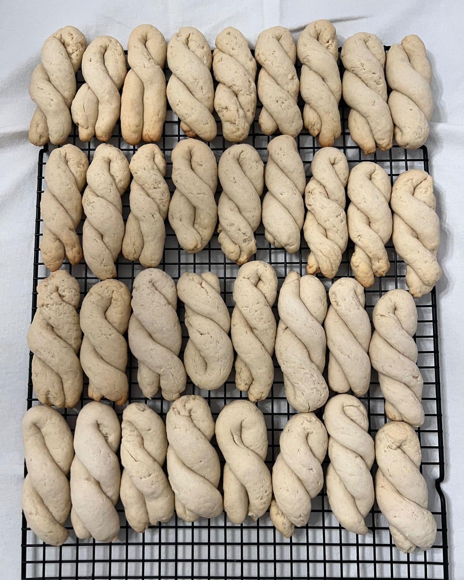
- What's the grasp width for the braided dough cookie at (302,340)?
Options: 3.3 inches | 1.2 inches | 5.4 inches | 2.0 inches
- 1.2 inches
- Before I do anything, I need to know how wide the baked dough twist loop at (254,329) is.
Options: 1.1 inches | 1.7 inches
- 1.1 inches
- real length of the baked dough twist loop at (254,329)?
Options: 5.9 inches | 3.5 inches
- 3.5 inches
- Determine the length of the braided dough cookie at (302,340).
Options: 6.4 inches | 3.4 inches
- 3.4 inches
